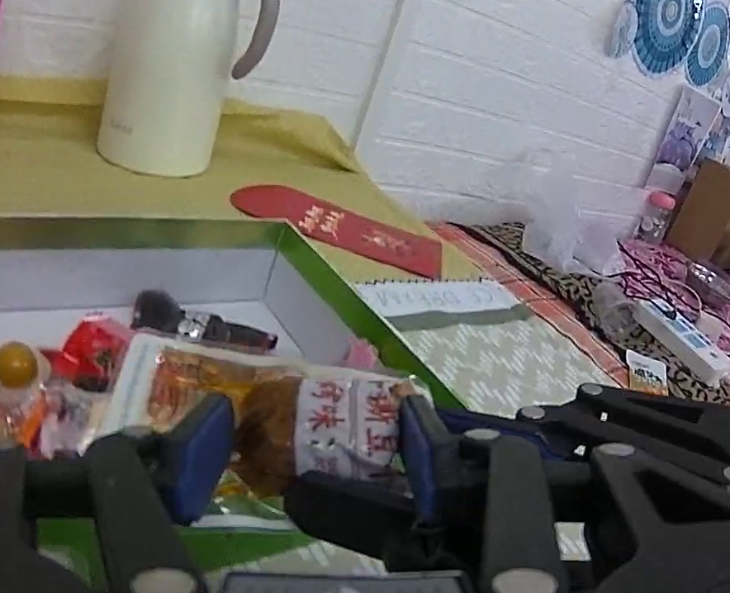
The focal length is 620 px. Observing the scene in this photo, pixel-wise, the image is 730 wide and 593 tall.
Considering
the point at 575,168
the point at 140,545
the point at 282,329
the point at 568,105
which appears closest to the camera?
the point at 140,545

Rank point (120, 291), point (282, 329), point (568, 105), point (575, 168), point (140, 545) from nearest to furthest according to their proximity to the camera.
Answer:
1. point (140, 545)
2. point (120, 291)
3. point (282, 329)
4. point (568, 105)
5. point (575, 168)

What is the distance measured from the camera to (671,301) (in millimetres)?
1046

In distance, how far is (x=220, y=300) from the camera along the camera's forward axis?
1.419 ft

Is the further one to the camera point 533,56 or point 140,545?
point 533,56

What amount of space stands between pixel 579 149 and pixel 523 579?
3.998 ft

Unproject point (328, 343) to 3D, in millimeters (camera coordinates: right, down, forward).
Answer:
(-23, 30, 393)

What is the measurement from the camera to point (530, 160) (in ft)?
3.608

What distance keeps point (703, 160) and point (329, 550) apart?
159.4cm

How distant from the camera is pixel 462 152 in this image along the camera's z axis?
0.997 m

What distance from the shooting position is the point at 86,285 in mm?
364

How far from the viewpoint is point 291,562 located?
10.56 inches

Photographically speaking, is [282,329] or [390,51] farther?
[390,51]

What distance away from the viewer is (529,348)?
53.0 centimetres

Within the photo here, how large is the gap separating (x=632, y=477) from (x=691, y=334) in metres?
0.903

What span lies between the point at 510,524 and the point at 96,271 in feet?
1.134

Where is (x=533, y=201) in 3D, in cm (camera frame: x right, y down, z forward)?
(30.2, -16.8, 106.3)

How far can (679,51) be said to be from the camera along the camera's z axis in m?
1.180

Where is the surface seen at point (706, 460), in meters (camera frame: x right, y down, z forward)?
(0.098, 0.048, 0.154)

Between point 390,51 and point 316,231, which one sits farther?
point 390,51

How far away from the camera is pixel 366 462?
0.140 metres

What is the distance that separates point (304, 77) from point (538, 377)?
50.2 cm

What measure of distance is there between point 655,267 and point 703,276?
0.113 m
